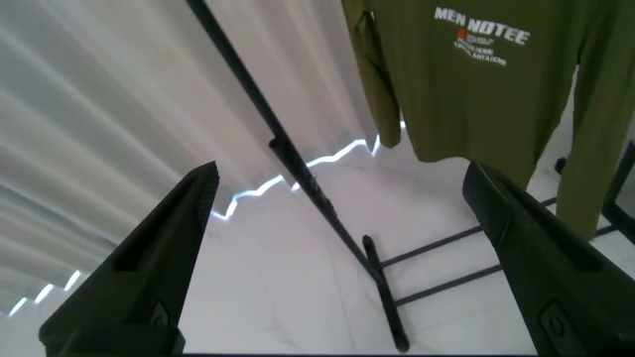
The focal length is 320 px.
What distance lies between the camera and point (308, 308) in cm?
115.3

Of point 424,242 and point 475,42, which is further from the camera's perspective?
point 424,242

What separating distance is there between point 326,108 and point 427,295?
0.819m

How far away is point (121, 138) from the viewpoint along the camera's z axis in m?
1.197

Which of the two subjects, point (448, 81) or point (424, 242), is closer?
point (448, 81)

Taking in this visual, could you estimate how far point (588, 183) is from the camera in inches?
19.05

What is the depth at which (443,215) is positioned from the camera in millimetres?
1162

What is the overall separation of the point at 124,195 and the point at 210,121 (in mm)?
518

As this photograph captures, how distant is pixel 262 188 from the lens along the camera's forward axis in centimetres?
161.8

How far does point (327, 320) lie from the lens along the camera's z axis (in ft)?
3.613

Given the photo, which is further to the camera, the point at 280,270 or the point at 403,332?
the point at 280,270

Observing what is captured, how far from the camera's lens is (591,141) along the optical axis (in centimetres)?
43.6

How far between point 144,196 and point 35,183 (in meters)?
0.381

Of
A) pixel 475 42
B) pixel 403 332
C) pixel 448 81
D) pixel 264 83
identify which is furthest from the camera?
pixel 264 83

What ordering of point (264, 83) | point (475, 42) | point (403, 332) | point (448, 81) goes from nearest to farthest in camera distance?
point (475, 42), point (448, 81), point (403, 332), point (264, 83)

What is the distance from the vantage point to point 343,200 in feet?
4.551

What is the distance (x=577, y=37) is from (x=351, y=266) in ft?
3.166

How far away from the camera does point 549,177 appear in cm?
109.0

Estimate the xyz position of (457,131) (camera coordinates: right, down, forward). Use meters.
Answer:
(0.293, -0.099, 0.655)

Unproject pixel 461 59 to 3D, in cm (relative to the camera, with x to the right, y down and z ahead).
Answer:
(23.6, -19.2, 51.1)

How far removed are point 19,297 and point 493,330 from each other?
2326 millimetres

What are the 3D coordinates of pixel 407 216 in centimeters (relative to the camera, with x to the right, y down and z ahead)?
(35.1, 14.0, 121.7)

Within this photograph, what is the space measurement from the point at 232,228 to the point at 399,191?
79.7 cm
